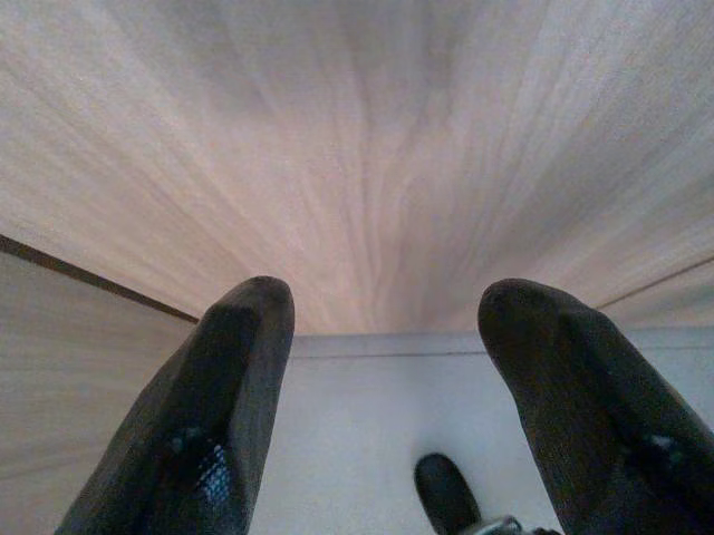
What's the depth to point (346, 77) (m)? Answer in JSON.
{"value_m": 0.127}
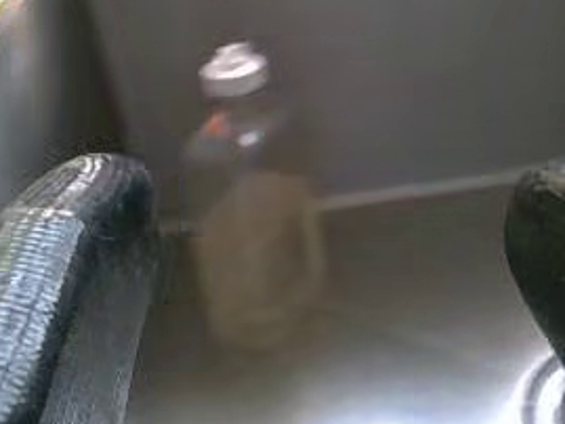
What's the depth to point (517, 261) (m)? Answer in JSON.
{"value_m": 0.106}
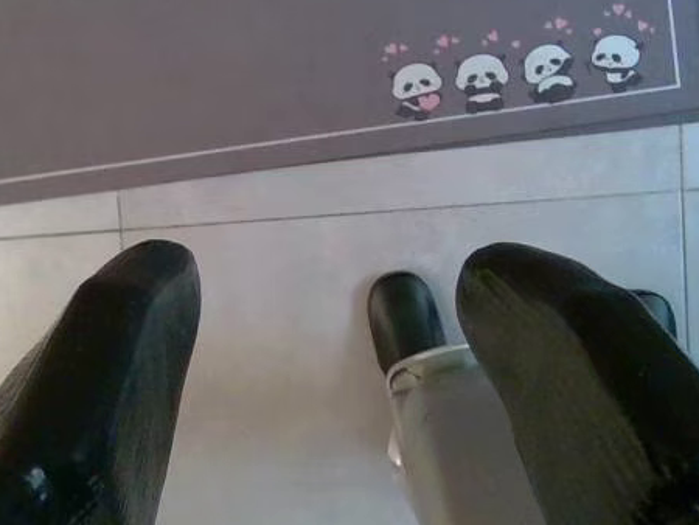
What's the depth to point (345, 196) (m)? Answer in JSON.
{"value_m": 0.636}
